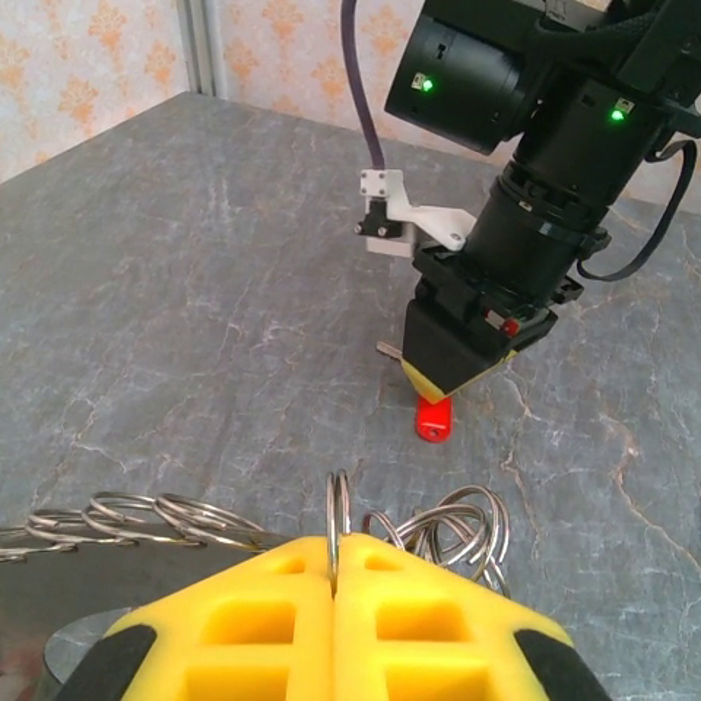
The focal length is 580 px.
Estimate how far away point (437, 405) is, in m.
0.368
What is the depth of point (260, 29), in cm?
73.9
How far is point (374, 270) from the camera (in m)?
0.488
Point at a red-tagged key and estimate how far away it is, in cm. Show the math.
Position in the image: (435, 416)
Edges: (434, 405), (434, 441)
Size in pixels = 441 - 405 = 36 px
Actual size ≈ 2.3 cm
Depth = focal length * actual size / size in pixels = 580 * 2.3 / 36 = 37.1 cm
